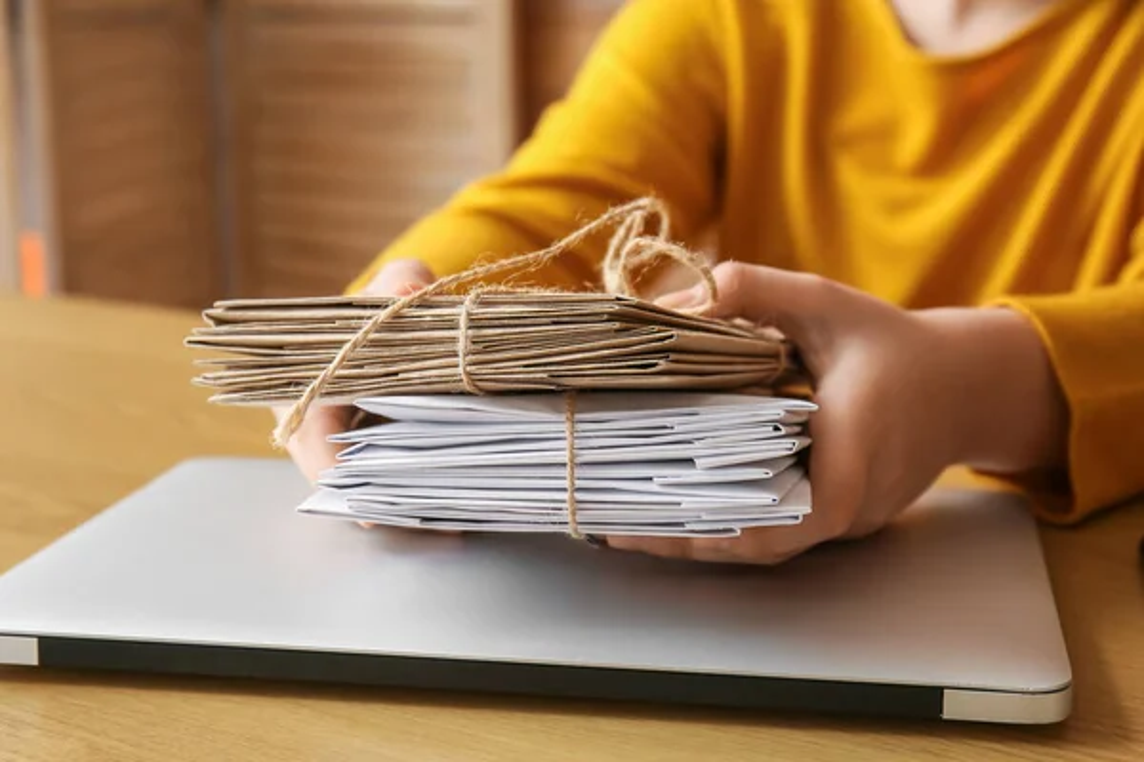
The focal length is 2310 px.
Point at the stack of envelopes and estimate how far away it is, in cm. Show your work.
Pixel: (485, 349)
Edges: (187, 343), (776, 349)
Size in the image = √((776 - 187)² + (349 - 343)²) = 589 px
True size ≈ 18.5 cm
Distance = focal length × true size / size in the image = 2310 × 18.5 / 589 = 72.6 cm
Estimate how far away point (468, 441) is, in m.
0.729
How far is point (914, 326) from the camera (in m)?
0.818
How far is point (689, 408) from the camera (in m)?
0.724
